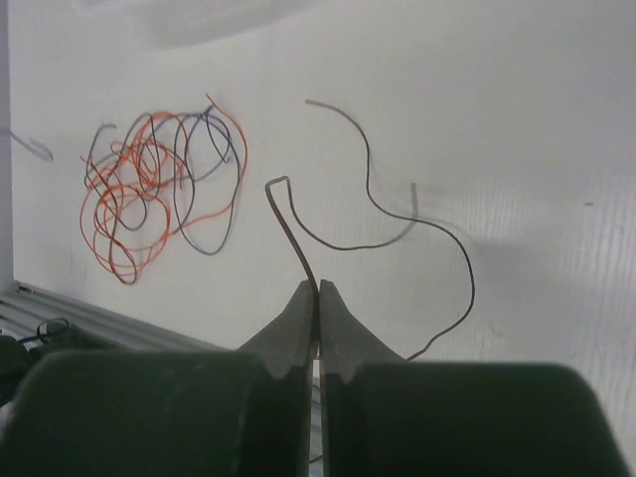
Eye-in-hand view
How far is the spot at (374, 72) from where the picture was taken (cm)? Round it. 34 centimeters.
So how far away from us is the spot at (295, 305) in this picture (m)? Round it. 0.11 meters.
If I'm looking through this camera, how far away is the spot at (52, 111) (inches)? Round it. 25 inches.
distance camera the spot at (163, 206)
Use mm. 488 millimeters.
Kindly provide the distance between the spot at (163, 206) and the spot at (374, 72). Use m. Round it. 0.30 meters.
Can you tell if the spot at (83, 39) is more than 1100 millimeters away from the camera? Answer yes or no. No.
